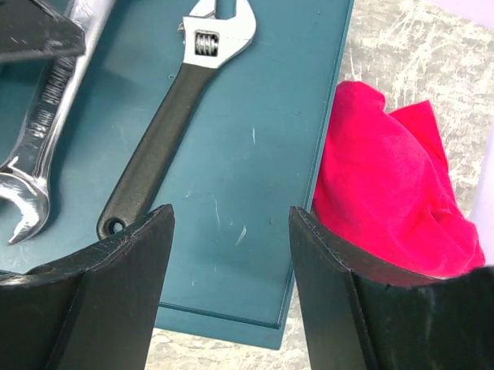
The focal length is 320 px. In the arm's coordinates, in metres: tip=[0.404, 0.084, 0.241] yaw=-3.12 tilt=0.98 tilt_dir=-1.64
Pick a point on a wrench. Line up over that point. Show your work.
Wrench: at (213, 40)
Spot straight below the gripper: (220, 210)
Error right in the picture ≈ -0.007 m
Error up in the picture ≈ 0.113 m
Picture right, in the arm's axes = (cos(yaw), sin(yaw)) = (cos(-3.12), sin(-3.12)) = (-1.000, -0.022)
Picture up, in the arm's axes = (-sin(yaw), cos(yaw)) = (0.022, -1.000)
Move = error right × picture right + error up × picture up = -0.007 × (-1.000, -0.022) + 0.113 × (0.022, -1.000) = (0.009, -0.113) m
Target = tip + move = (0.404, 0.084) + (0.009, -0.113) = (0.413, -0.029) m
Length of the move = √(0.009² + (-0.113)²) = 0.113 m
Already lined up (within 0.02 m)? 0.113 ≥ 0.02, so no
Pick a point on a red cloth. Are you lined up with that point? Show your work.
Red cloth: at (384, 195)
Spot straight below the gripper: (220, 210)
Error right in the picture ≈ 0.173 m
Error up in the picture ≈ 0.012 m
Picture right, in the arm's axes = (cos(yaw), sin(yaw)) = (cos(-3.12), sin(-3.12)) = (-1.000, -0.022)
Picture up, in the arm's axes = (-sin(yaw), cos(yaw)) = (0.022, -1.000)
Move = error right × picture right + error up × picture up = 0.173 × (-1.000, -0.022) + 0.012 × (0.022, -1.000) = (-0.173, -0.016) m
Target = tip + move = (0.404, 0.084) + (-0.173, -0.016) = (0.231, 0.068) m
Length of the move = √((-0.173)² + (-0.016)²) = 0.174 m
Lined up (within 0.02 m)? 0.174 ≥ 0.02, so no
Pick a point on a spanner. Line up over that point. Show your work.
Spanner: at (20, 179)
Spot straight below the gripper: (220, 210)
Error right in the picture ≈ -0.121 m
Error up in the picture ≈ 0.018 m
Picture right, in the arm's axes = (cos(yaw), sin(yaw)) = (cos(-3.12), sin(-3.12)) = (-1.000, -0.022)
Picture up, in the arm's axes = (-sin(yaw), cos(yaw)) = (0.022, -1.000)
Move = error right × picture right + error up × picture up = -0.121 × (-1.000, -0.022) + 0.018 × (0.022, -1.000) = (0.121, -0.015) m
Target = tip + move = (0.404, 0.084) + (0.121, -0.015) = (0.525, 0.069) m
Length of the move = √(0.121² + (-0.015)²) = 0.122 m
Already lined up (within 0.02 m)? 0.122 ≥ 0.02, so no
